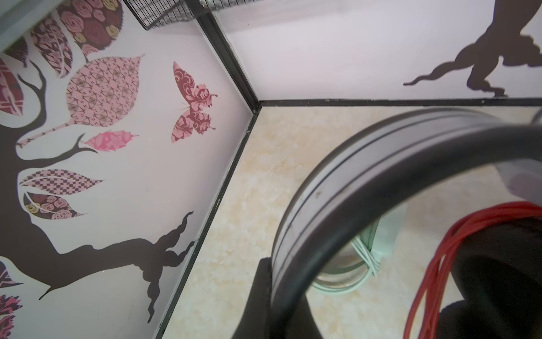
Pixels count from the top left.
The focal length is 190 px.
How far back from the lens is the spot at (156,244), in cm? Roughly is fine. 46 cm
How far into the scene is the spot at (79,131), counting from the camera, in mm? 316 mm
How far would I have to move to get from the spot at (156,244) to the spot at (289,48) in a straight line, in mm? 568 mm
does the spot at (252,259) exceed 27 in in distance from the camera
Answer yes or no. no
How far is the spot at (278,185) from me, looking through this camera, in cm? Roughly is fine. 49 cm
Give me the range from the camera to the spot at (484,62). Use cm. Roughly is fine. 38 cm
